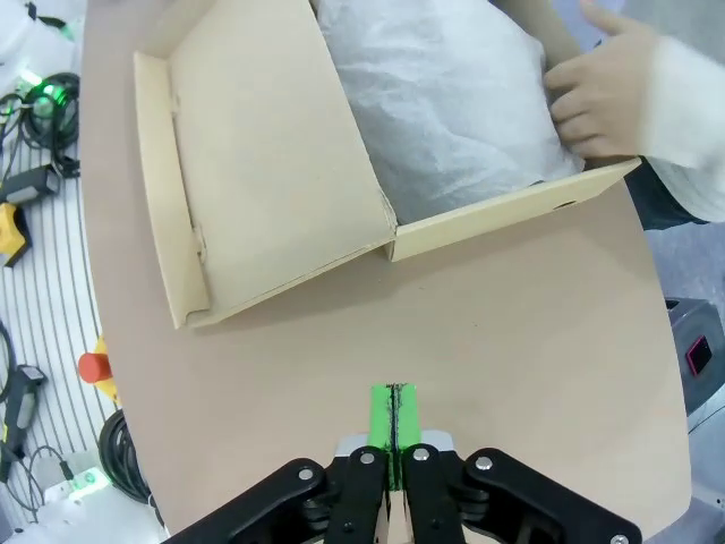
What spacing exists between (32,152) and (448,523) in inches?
32.06

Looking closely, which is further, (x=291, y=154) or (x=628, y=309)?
(x=628, y=309)

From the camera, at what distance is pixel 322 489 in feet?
0.307

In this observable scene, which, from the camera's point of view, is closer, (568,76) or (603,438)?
(568,76)

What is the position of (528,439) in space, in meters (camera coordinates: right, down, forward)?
(0.162, 0.152, 0.357)

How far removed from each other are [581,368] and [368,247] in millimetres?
259

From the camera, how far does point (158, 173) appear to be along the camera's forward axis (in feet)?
1.217

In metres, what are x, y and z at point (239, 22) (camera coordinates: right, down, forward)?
(-0.118, -0.253, 0.330)

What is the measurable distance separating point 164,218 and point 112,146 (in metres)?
0.155

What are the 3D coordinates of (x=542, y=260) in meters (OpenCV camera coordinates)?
(0.176, -0.022, 0.374)

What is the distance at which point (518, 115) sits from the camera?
0.293 m

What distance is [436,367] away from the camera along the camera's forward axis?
369 mm

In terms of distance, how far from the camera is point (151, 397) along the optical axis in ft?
1.245

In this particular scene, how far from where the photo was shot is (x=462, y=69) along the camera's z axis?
0.294 meters

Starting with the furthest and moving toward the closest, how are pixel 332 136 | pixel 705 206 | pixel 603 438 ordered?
pixel 705 206 → pixel 603 438 → pixel 332 136

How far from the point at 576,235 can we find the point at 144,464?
51.6 centimetres

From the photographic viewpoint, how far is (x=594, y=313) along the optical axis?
0.367m

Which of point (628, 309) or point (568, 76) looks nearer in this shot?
point (568, 76)

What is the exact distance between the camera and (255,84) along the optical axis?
12.45 inches

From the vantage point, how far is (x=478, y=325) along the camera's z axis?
14.60 inches

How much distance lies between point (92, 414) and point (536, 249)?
62.9cm

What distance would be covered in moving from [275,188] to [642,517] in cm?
52.3

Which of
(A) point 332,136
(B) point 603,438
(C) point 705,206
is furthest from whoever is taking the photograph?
(C) point 705,206
